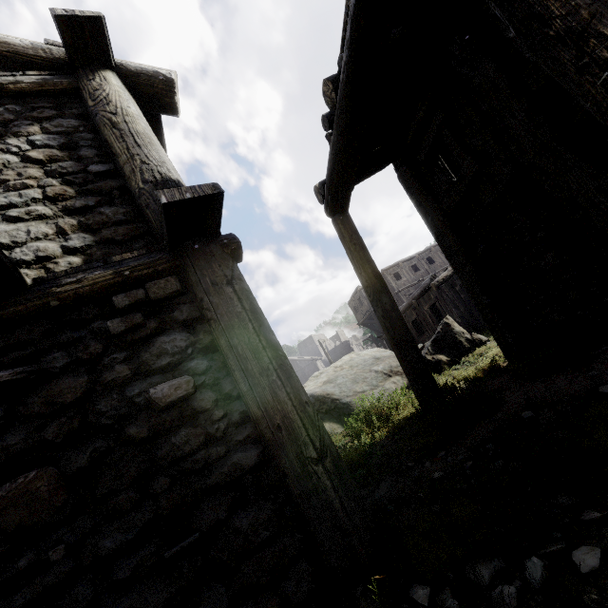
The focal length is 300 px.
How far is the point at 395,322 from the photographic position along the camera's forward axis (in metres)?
5.78

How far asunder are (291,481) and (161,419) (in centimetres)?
106

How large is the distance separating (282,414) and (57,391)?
161 cm

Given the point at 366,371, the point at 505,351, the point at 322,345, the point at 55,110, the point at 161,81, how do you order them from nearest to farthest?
the point at 55,110, the point at 161,81, the point at 505,351, the point at 366,371, the point at 322,345

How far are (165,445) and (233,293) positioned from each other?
50.1 inches

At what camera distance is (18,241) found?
2617 mm

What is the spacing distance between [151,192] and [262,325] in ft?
5.64

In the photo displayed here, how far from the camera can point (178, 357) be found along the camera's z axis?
2.46m

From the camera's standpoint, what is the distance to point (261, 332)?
2.63 meters

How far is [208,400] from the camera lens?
2389 millimetres

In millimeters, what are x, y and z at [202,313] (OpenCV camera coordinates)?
(-888, 88, 2668)

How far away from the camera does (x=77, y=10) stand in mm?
3324

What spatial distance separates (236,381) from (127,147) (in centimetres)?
270

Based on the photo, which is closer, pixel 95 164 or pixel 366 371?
pixel 95 164

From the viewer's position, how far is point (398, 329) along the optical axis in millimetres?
5742

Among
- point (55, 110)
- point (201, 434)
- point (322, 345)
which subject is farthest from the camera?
point (322, 345)

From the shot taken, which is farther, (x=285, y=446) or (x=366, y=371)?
(x=366, y=371)

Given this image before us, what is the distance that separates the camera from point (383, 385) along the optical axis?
10414 mm

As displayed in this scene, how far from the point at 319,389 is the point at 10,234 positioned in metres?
9.15

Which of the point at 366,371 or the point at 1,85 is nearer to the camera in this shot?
the point at 1,85

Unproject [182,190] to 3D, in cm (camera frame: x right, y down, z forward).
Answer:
(-96, -90, 240)

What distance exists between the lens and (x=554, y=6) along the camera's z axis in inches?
66.4

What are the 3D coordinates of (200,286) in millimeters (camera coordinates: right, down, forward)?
(-907, -155, 2676)
